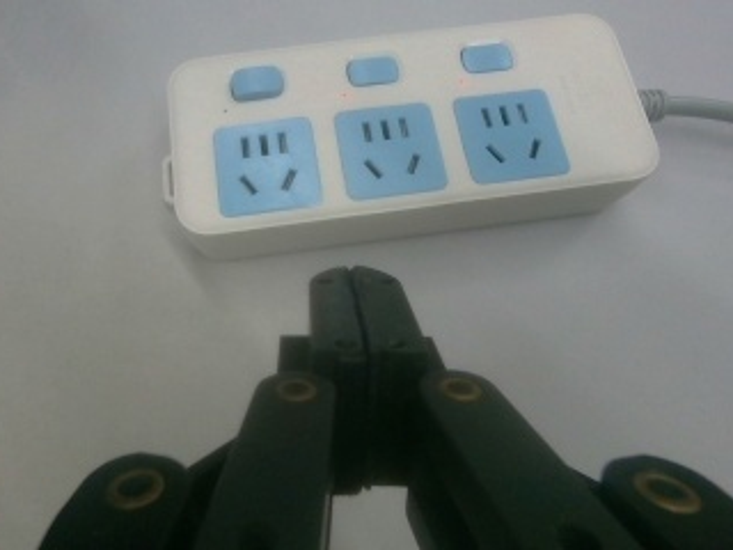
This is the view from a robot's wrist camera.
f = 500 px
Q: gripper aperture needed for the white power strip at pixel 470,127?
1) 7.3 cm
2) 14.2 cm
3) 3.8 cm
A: 1) 7.3 cm
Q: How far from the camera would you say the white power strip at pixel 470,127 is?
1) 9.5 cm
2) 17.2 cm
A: 2) 17.2 cm
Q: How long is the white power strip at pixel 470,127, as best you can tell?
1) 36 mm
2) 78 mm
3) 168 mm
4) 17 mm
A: 3) 168 mm
